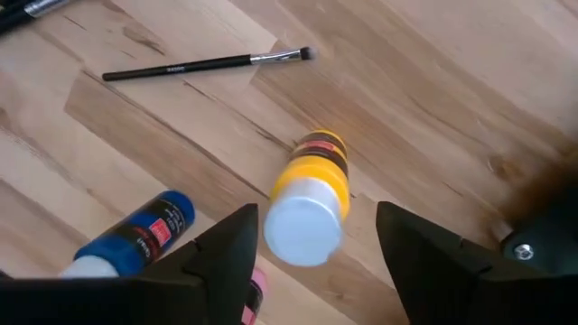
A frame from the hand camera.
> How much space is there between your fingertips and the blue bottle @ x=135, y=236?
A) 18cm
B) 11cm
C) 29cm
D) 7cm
B)
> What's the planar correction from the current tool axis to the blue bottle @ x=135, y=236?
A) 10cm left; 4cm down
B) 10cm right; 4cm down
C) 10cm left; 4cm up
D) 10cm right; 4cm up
A)
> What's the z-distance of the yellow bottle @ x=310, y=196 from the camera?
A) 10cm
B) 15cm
A)
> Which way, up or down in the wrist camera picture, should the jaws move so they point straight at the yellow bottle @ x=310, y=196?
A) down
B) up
B)
